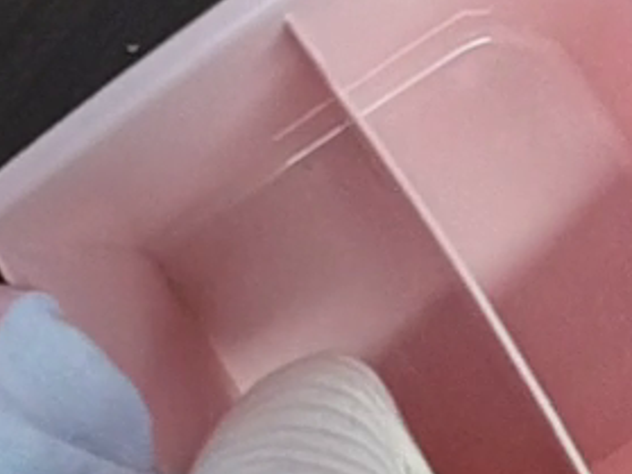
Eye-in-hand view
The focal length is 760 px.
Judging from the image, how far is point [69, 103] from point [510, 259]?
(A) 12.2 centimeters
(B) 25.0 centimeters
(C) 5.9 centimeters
(A)
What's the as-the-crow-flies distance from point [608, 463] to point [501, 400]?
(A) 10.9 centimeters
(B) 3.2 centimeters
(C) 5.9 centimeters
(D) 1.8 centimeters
(B)
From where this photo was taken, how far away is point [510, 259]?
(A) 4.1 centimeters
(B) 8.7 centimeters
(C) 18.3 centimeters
(C)
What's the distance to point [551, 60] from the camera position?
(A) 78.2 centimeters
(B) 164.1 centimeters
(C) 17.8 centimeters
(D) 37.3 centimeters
(C)
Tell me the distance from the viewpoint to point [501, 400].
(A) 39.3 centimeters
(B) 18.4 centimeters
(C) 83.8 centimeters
(B)
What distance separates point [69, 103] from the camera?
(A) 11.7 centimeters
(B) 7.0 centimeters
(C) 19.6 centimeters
(C)
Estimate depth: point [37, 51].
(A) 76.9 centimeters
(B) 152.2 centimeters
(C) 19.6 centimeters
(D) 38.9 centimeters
(C)
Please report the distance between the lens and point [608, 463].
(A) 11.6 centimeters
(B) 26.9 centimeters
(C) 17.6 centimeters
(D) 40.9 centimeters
(C)
